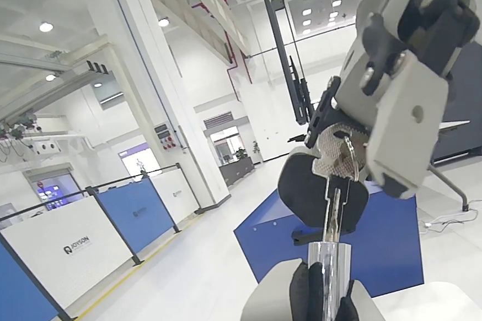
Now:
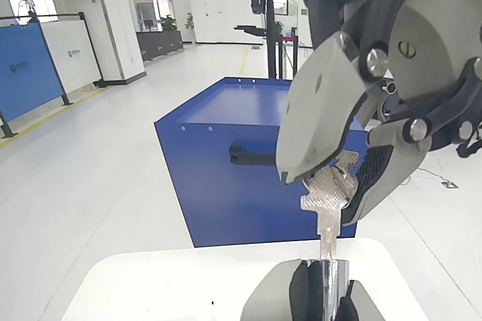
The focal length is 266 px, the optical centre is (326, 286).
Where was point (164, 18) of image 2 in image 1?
[237, 151]
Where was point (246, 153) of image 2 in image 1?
[305, 234]
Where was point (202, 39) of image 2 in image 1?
[267, 157]
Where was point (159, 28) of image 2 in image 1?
[235, 159]
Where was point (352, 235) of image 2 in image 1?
[420, 281]
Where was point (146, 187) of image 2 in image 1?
[240, 281]
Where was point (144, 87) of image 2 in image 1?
[231, 206]
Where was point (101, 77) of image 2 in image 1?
[199, 206]
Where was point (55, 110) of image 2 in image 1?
[169, 238]
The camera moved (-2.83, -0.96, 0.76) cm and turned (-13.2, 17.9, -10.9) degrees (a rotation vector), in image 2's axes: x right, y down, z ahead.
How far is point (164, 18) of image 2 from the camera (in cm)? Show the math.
Same point in image 1: (237, 151)
Lens distortion: too large to triangulate
Depth by eye: about 485.6 cm
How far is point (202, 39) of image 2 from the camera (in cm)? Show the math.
Same point in image 1: (267, 157)
Lens distortion: too large to triangulate
Depth by eye: about 534.7 cm
